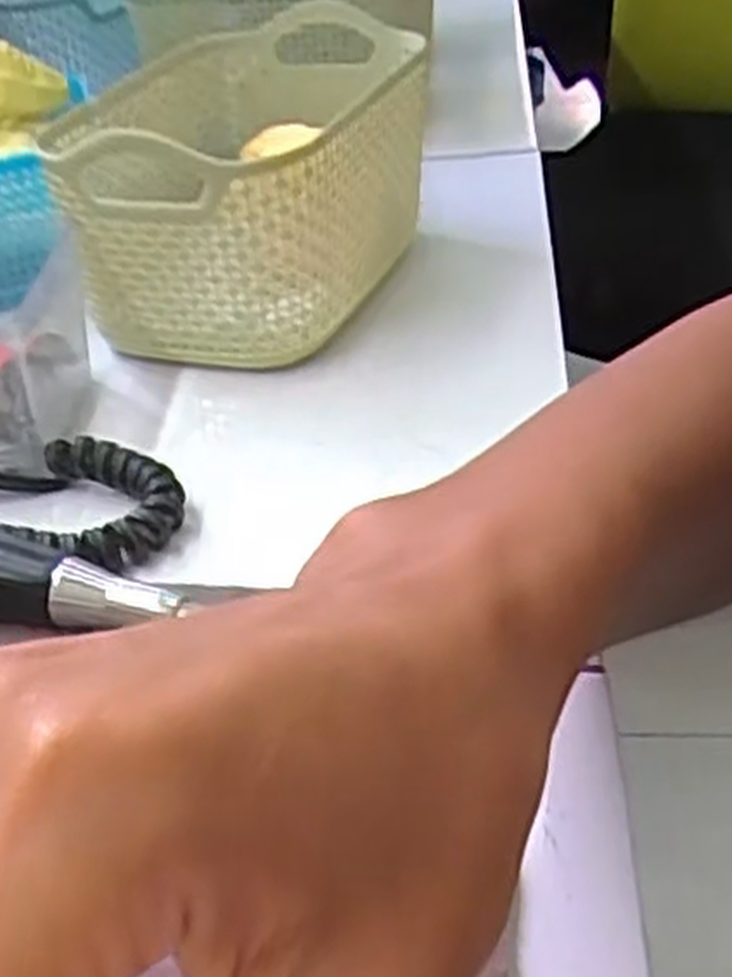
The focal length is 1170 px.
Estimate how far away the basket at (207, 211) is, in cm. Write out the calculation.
Endpoints: (37, 145), (424, 145)
Physical size ≈ 16.0 cm
Size in the image = 424 − 37 = 387 px
Distance = focal length × physical size / size in the image = 1170 × 16.0 / 387 = 48.4 cm
